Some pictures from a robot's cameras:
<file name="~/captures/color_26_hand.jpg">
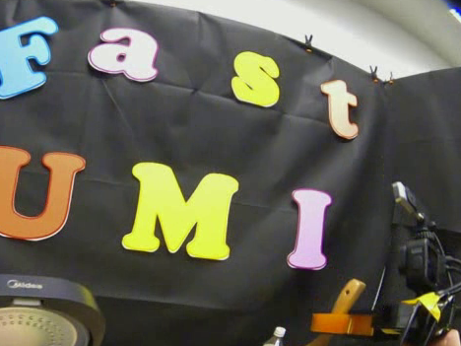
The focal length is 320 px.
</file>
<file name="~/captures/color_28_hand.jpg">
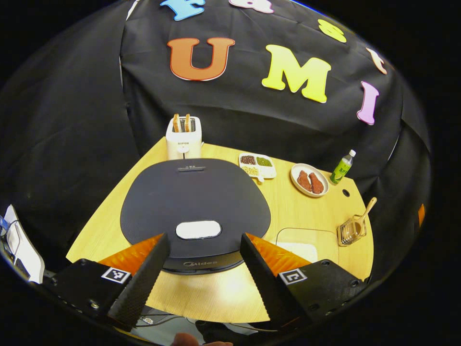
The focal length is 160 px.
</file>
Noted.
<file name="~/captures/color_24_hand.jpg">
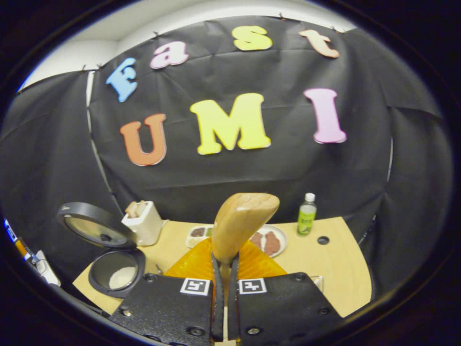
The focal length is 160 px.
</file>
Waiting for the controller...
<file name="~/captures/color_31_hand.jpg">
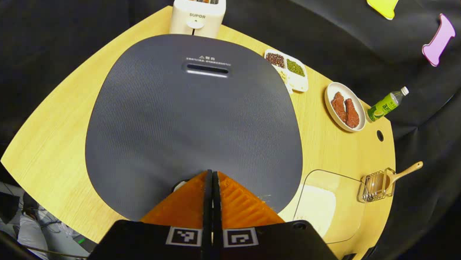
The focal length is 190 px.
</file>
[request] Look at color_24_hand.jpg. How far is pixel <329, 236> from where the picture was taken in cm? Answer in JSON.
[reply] {"value_cm": 49.1}
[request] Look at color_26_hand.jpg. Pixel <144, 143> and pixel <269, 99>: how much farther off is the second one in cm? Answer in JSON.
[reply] {"value_cm": 22.4}
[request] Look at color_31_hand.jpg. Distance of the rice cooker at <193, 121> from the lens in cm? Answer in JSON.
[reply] {"value_cm": 14.8}
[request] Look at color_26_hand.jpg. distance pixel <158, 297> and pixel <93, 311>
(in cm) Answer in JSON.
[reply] {"value_cm": 63.5}
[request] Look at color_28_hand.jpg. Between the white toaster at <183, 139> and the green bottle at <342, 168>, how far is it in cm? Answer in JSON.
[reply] {"value_cm": 68.9}
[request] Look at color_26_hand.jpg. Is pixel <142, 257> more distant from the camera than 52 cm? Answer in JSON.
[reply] {"value": true}
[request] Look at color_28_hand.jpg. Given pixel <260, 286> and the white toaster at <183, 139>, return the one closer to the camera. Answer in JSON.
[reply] {"value": "pixel <260, 286>"}
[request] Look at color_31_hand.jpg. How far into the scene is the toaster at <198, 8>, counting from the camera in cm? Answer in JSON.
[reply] {"value_cm": 29.6}
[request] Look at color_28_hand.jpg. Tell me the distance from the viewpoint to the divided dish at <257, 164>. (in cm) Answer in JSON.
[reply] {"value_cm": 64.5}
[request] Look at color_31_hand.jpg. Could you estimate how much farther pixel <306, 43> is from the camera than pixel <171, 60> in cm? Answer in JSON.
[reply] {"value_cm": 47.8}
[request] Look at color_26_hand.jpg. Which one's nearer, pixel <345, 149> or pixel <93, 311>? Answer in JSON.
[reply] {"value": "pixel <93, 311>"}
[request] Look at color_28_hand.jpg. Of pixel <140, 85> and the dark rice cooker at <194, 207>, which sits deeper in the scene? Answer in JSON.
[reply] {"value": "pixel <140, 85>"}
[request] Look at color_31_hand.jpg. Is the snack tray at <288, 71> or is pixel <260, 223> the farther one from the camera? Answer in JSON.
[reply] {"value": "snack tray at <288, 71>"}
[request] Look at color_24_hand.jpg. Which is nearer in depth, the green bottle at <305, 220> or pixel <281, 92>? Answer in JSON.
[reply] {"value": "green bottle at <305, 220>"}
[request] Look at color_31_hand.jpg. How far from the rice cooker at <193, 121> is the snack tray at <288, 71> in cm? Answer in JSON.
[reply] {"value_cm": 47.9}
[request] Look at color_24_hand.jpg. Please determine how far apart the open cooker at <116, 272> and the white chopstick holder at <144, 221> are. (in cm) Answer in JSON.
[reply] {"value_cm": 28.2}
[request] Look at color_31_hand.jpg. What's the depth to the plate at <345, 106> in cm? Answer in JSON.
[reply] {"value_cm": 56.2}
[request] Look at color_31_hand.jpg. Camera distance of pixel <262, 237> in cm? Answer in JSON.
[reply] {"value_cm": 7.0}
